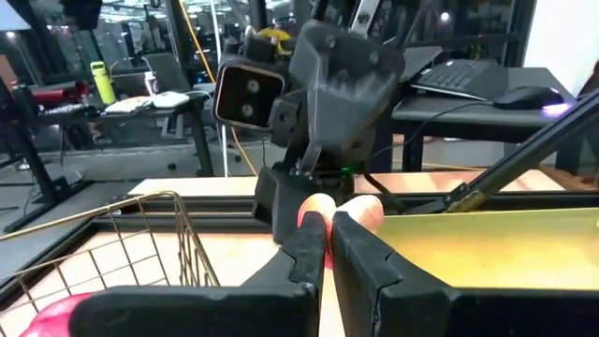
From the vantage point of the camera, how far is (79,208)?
90.11 inches

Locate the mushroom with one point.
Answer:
[316,202]

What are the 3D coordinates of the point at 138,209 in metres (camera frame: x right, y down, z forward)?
(-0.261, 0.059, 0.482)

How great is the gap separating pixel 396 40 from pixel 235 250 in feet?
1.019

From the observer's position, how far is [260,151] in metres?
2.770

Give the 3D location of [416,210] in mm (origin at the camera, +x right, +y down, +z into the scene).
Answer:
(140, 46, 369)

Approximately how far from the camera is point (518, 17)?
2913 mm

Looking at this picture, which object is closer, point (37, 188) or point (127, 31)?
point (37, 188)

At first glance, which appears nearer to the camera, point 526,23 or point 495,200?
point 495,200

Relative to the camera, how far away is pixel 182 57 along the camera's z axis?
9.687 feet

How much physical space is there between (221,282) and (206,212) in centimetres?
14.6

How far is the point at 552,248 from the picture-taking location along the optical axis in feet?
1.077

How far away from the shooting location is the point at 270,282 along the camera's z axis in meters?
0.058

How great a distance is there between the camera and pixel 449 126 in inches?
24.78

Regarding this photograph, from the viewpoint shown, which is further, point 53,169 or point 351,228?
point 53,169

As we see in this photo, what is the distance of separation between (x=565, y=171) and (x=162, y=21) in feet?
11.063

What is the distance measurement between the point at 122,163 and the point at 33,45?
132.6cm

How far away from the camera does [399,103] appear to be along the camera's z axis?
72.3cm
